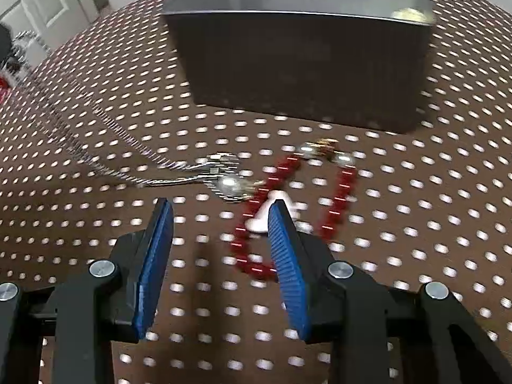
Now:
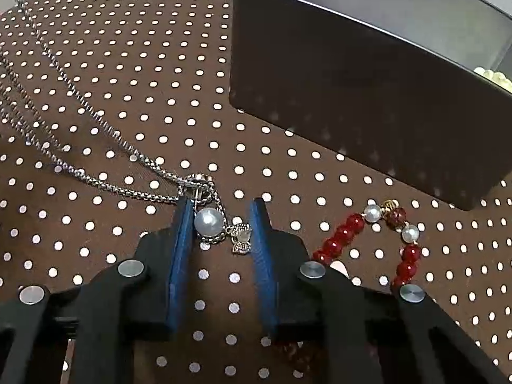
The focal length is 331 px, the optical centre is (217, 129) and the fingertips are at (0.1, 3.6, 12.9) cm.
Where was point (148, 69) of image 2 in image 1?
[131, 105]
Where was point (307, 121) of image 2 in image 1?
[252, 98]
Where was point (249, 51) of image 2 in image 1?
[194, 62]
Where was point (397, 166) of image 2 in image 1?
[332, 113]
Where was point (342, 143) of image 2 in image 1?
[281, 106]
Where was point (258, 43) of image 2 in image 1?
[200, 54]
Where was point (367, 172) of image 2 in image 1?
[305, 124]
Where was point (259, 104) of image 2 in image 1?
[213, 97]
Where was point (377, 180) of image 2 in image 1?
[315, 128]
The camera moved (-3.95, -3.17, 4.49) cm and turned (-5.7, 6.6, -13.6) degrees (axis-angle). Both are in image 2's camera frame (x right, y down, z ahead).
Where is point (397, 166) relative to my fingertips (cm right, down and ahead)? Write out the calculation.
Same point in image 1: (332, 113)
Lens distortion: too large to triangulate
Depth ≈ 13.3 cm
Right of the camera ≈ 8.1 cm
Down from the camera ≈ 1.7 cm
From the fingertips = (right, down, depth) - fingertips = (8.1, 1.7, 13.3) - (0.1, 3.6, 12.9) = (8.0, -1.9, 0.4) cm
Would the fingertips close on that exact spot? no
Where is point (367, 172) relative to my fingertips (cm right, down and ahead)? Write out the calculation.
Same point in image 1: (305, 124)
Lens distortion: too large to triangulate
Depth ≈ 14.0 cm
Right of the camera ≈ 6.9 cm
Down from the camera ≈ 2.0 cm
From the fingertips = (right, down, depth) - fingertips = (6.9, 2.0, 14.0) - (0.1, 3.6, 12.9) = (6.8, -1.6, 1.1) cm
Would the fingertips close on that exact spot? no
